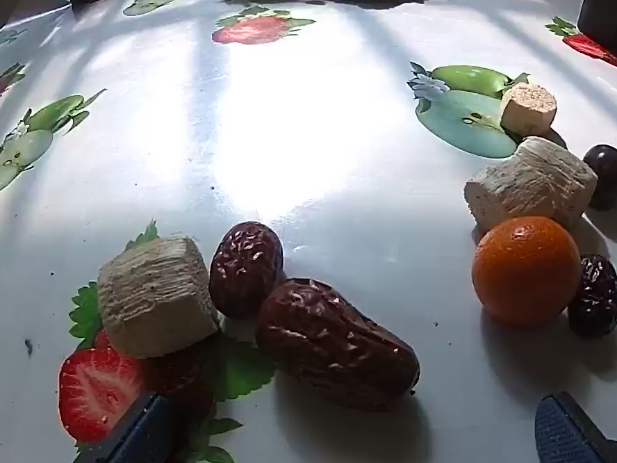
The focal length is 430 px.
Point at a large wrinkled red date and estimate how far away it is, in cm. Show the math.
Position in the image: (247, 261)
Edges: (224, 313), (265, 226)
Apparent span = sqrt((265 - 224)^2 + (313 - 226)^2) = 96 px
Actual span: about 2.9 cm
Depth = focal length * actual span / apparent span = 430 * 2.9 / 96 = 13.0 cm
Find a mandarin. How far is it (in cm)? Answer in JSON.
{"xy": [525, 273], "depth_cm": 11.0}
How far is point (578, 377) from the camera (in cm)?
11.6
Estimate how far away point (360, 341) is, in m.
0.099
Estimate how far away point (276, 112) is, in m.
0.194
